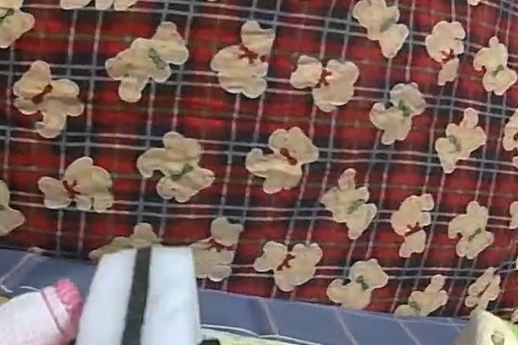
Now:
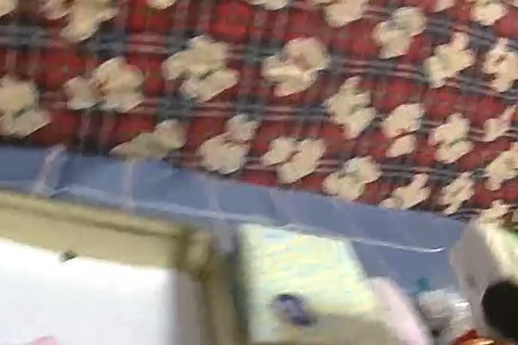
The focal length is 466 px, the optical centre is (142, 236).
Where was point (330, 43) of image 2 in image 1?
[320, 132]
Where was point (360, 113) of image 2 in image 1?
[362, 210]
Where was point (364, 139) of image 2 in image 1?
[369, 239]
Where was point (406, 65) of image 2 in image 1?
[410, 151]
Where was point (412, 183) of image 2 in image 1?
[430, 285]
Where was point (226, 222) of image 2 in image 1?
hidden
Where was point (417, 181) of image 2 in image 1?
[436, 282]
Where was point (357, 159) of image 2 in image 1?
[362, 262]
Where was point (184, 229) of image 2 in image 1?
hidden
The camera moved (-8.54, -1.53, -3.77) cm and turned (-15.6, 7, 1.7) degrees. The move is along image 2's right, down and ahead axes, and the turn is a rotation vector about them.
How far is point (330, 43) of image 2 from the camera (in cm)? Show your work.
Same point in image 1: (320, 132)
Lens distortion: too large to triangulate
Depth by eye ≈ 45.6 cm
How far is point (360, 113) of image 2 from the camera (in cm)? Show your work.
Same point in image 1: (362, 210)
Lens distortion: too large to triangulate
Depth by eye ≈ 51.5 cm
